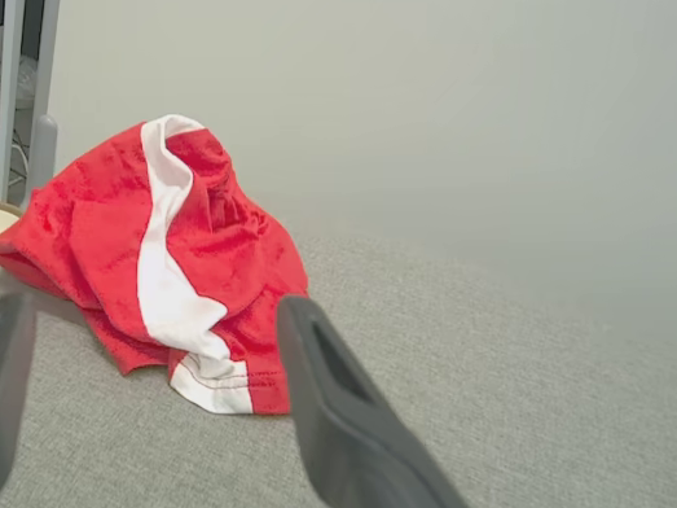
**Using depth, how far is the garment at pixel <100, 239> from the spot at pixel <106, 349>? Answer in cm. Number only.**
6.2

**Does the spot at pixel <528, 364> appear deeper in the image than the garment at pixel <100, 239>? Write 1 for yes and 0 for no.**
1

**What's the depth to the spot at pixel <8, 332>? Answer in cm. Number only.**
8.3

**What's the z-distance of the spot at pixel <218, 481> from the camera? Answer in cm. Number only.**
25.2

